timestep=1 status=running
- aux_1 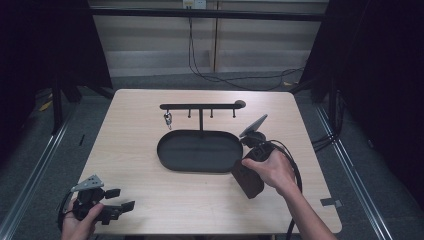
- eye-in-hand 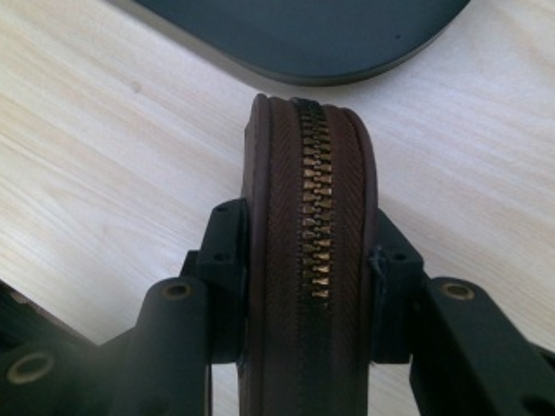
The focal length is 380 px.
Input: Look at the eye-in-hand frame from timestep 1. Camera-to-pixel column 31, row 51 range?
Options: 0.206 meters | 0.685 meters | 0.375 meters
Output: 0.206 meters
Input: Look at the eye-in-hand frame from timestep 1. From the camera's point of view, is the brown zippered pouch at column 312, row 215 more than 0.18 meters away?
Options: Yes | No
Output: No
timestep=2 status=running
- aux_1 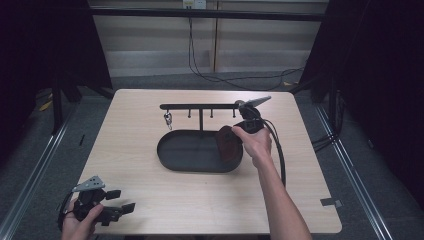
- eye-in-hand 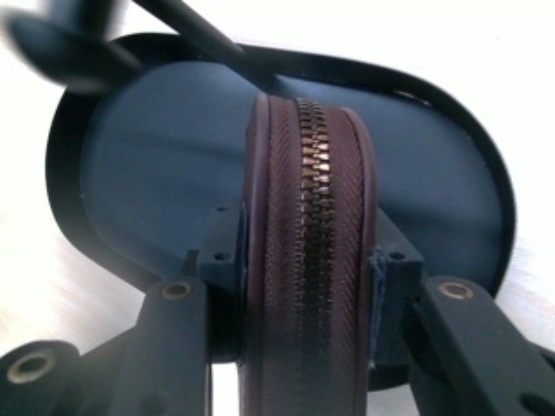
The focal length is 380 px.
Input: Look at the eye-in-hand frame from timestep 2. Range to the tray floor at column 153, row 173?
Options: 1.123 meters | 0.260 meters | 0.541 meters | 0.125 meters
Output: 0.260 meters
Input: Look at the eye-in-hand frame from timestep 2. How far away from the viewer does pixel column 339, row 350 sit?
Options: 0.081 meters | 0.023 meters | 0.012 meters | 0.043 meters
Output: 0.081 meters
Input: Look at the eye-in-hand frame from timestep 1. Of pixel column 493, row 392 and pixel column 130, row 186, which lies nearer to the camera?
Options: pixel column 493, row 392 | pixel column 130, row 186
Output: pixel column 493, row 392
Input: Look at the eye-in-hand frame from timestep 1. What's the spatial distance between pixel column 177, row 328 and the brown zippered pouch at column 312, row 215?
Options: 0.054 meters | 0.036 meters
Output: 0.036 meters
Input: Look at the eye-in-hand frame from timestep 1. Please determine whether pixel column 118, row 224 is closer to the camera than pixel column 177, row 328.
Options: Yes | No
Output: No
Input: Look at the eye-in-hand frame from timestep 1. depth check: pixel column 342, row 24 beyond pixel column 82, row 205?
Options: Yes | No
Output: No
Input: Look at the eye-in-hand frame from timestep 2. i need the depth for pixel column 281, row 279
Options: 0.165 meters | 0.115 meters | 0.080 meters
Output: 0.080 meters
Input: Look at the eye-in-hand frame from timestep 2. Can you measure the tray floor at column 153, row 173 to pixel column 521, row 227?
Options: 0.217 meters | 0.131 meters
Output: 0.217 meters
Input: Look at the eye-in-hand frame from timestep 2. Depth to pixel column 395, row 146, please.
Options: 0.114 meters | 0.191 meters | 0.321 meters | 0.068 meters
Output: 0.191 meters
